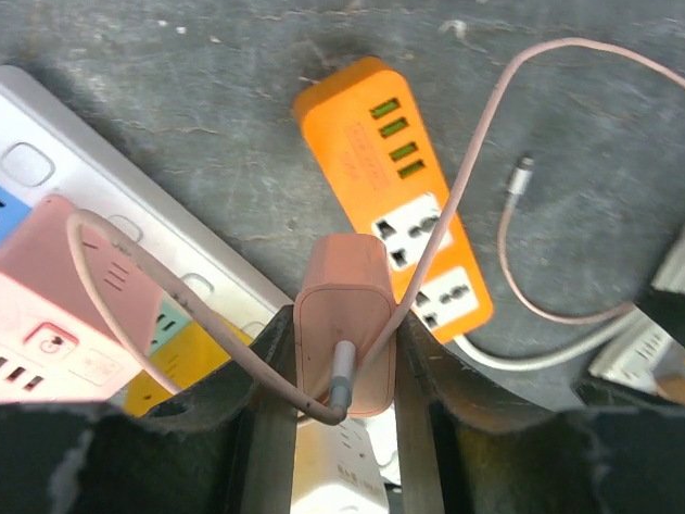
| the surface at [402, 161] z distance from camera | 21.3 centimeters |
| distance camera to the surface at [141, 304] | 18.6 centimeters |
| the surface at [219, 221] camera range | 24.3 centimeters |
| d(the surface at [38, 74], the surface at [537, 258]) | 28.3 centimeters |
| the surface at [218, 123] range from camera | 21.9 centimeters |
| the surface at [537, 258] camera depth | 30.0 centimeters |
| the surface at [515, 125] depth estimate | 25.0 centimeters |
